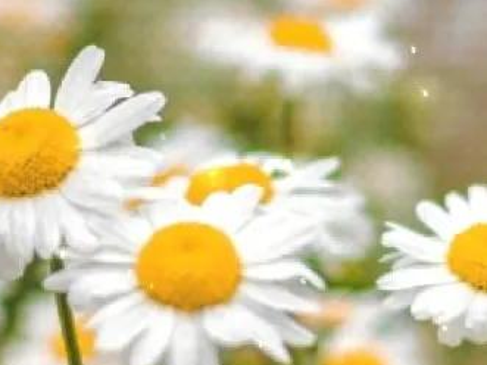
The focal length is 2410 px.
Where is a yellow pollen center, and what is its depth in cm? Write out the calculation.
Position in the image: (189, 267)
Edges: (136, 264), (240, 270)
Size in pixels = √((240 - 136)² + (270 - 264)²) = 104 px
Real size ≈ 2.0 cm
Depth = focal length × real size / size in pixels = 2410 × 2.0 / 104 = 46.3 cm
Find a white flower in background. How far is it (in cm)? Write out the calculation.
Position in the image: (196, 286)
Edges: (52, 286), (314, 274)
Size in pixels = √((314 - 52)² + (286 - 274)²) = 262 px
Real size ≈ 5.0 cm
Depth = focal length × real size / size in pixels = 2410 × 5.0 / 262 = 46.0 cm
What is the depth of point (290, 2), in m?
0.705
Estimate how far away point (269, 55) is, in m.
0.655
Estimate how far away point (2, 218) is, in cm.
46.4
